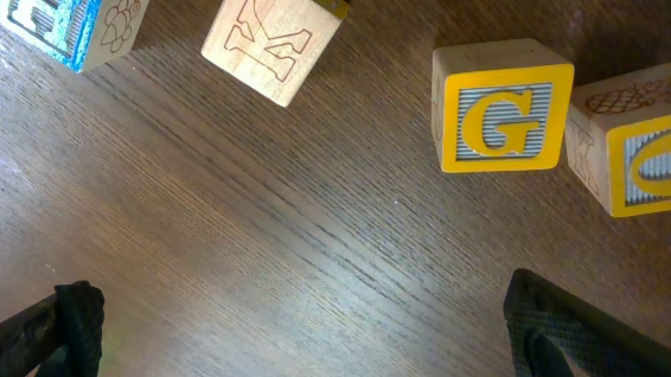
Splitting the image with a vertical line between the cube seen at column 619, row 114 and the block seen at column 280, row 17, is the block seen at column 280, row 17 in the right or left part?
left
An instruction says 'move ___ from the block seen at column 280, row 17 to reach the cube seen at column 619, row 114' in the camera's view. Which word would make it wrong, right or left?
left
